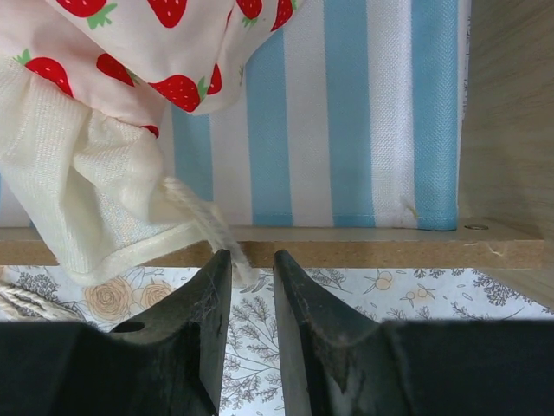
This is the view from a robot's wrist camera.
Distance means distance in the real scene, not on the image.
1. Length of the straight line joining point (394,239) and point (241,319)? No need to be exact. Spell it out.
seventeen centimetres
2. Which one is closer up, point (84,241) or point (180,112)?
point (84,241)
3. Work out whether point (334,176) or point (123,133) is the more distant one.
point (334,176)
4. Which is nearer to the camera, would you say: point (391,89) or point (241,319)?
point (391,89)
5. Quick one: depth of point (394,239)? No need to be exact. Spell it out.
sixteen centimetres
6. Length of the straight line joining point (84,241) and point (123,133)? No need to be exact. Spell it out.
five centimetres
